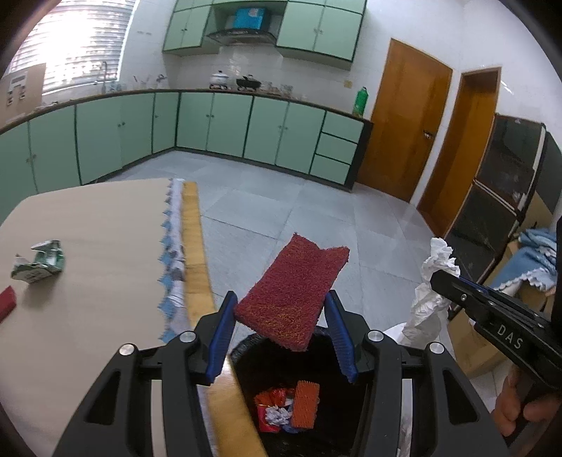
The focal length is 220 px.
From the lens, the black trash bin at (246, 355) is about 38 cm away.
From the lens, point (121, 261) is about 22 cm away.
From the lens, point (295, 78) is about 197 cm away.
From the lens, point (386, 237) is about 149 cm away.
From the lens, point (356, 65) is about 172 cm away.
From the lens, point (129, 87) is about 146 cm away.
